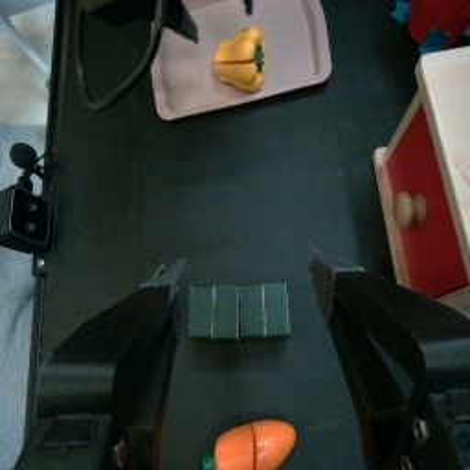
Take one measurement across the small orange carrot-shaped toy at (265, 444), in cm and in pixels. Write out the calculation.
Actual size: about 6.4 cm
Edges: (215, 444), (294, 444)
Apparent size = 294 - 215 = 79 px
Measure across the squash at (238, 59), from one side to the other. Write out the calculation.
Actual size: about 6.2 cm
Edges: (213, 59), (265, 59)
Apparent size = 265 - 213 = 52 px
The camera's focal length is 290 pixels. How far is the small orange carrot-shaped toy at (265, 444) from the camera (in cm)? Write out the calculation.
Distance = focal length * actual size / apparent size = 290 * 6.4 / 79 = 23.5 cm
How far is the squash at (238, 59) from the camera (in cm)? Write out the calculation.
Distance = focal length * actual size / apparent size = 290 * 6.2 / 52 = 34.6 cm
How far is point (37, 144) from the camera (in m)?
0.372
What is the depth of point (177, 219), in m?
0.321
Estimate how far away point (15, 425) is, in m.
0.282
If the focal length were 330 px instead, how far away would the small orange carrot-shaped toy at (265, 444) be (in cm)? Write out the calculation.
Distance = focal length * actual size / apparent size = 330 * 6.4 / 79 = 26.7 cm
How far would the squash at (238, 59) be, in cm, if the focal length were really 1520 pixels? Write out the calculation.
Distance = focal length * actual size / apparent size = 1520 * 6.2 / 52 = 181.2 cm
